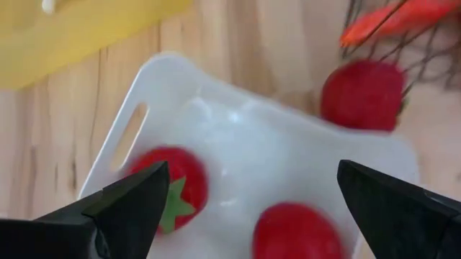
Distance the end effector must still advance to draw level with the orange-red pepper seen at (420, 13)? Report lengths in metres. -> The approach-axis offset between the TCP and the orange-red pepper seen at (420, 13) is 0.129 m.
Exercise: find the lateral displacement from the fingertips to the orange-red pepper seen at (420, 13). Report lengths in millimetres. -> To be in line with the orange-red pepper seen at (420, 13), the fingertips should slide 153 mm right.
